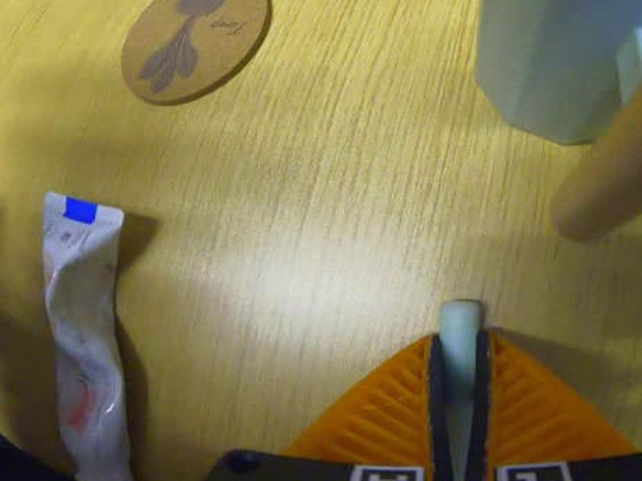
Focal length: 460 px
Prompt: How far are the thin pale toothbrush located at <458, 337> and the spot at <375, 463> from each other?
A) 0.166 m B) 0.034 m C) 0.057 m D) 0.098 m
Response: C

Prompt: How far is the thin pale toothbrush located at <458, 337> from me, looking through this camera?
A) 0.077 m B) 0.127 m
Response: B

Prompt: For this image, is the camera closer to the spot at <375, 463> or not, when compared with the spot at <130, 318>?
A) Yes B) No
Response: A

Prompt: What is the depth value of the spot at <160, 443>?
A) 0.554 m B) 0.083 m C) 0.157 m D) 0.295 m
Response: C

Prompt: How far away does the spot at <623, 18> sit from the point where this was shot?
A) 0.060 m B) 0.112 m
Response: A

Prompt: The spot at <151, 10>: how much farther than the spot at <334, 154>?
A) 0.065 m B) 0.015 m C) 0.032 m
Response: C

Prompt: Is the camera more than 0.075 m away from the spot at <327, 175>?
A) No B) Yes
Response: B

